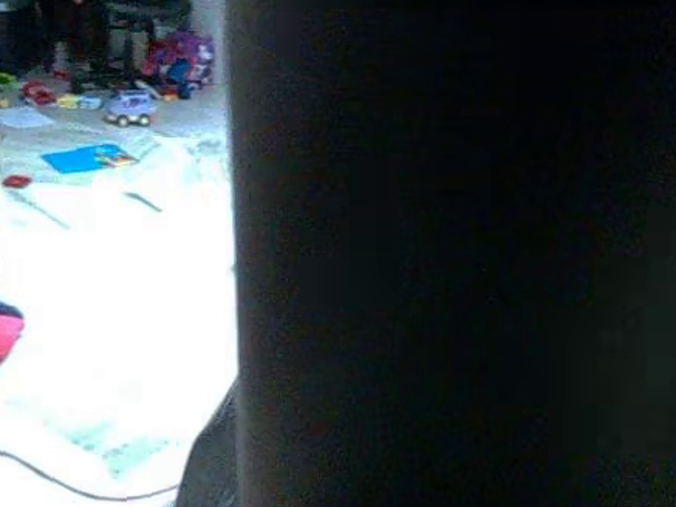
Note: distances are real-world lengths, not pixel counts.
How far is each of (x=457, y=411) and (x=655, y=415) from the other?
0.022 meters

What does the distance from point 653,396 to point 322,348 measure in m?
0.036

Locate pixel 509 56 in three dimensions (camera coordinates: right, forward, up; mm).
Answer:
(16, 61, 19)

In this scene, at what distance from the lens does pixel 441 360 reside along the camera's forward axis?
0.068m

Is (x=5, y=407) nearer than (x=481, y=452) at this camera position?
No

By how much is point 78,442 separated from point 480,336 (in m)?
1.158

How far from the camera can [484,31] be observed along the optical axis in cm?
6.0

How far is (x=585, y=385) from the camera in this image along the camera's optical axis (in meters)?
0.068

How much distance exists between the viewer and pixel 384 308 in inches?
2.66

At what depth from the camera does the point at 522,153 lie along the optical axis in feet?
0.204

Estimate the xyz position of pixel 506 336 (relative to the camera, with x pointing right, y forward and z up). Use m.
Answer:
(0.017, 0.066, -0.009)

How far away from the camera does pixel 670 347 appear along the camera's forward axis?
0.067 metres

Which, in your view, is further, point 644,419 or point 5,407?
point 5,407

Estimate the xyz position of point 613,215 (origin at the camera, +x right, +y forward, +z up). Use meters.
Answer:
(0.027, 0.063, 0.004)

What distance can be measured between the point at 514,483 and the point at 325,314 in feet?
0.094

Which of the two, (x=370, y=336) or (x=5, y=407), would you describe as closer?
(x=370, y=336)

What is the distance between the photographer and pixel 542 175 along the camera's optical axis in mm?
62

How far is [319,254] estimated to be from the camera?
6.8cm

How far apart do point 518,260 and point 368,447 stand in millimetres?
27

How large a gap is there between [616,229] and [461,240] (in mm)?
15

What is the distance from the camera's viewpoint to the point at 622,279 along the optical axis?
6.5 centimetres
